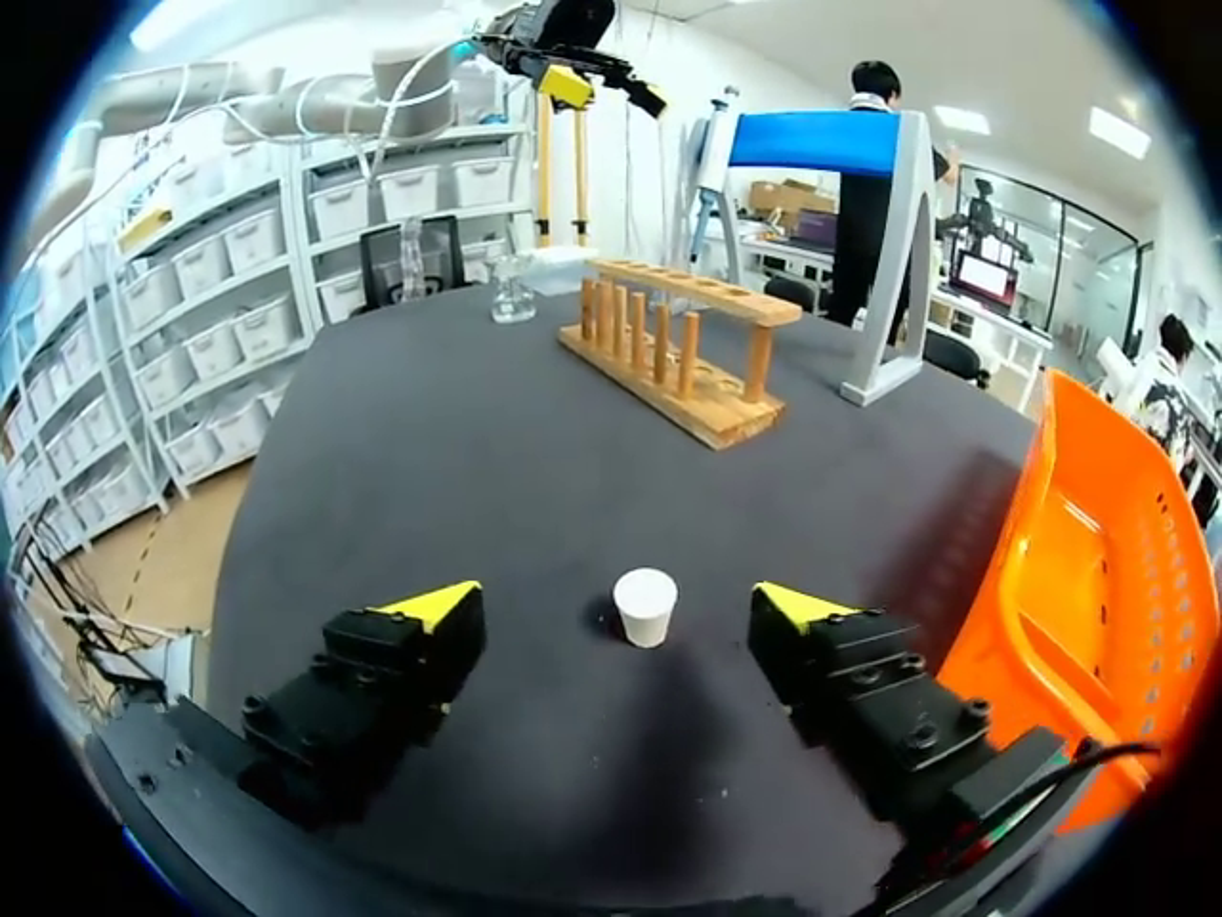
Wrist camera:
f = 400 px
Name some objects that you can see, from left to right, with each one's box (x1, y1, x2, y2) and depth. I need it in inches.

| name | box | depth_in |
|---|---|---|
| white storage bin | [309, 180, 369, 239] | 48.1 |
| white storage bin | [319, 271, 365, 323] | 55.1 |
| white storage bin | [378, 166, 439, 220] | 53.5 |
| white storage bin | [453, 157, 514, 208] | 58.8 |
| wooden test tube rack | [559, 260, 802, 449] | 11.3 |
| white rubber stopper | [613, 567, 678, 648] | 5.0 |
| black office chair | [764, 277, 815, 313] | 65.6 |

